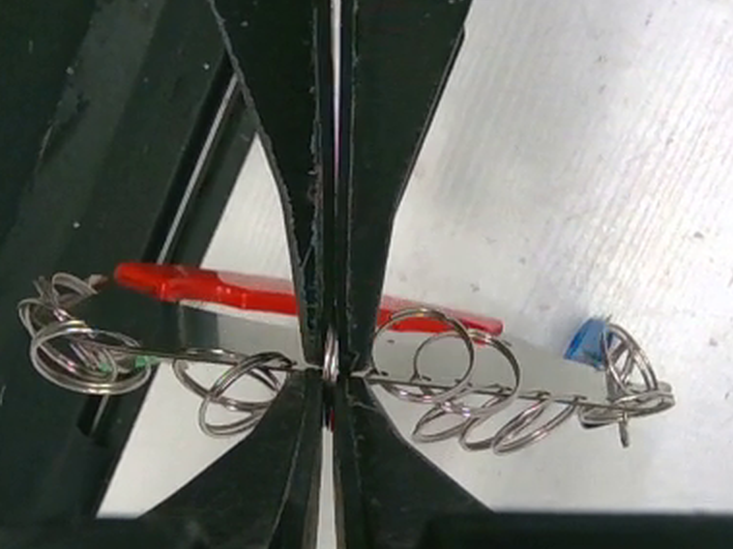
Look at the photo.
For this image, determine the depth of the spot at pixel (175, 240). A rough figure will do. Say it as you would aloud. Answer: Thirty-two centimetres.
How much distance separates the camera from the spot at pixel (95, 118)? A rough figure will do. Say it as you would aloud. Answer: Thirty-three centimetres.
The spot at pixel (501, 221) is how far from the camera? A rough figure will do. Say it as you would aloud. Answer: Thirty centimetres.
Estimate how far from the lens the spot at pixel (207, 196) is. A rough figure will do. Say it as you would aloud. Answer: Thirty-two centimetres.
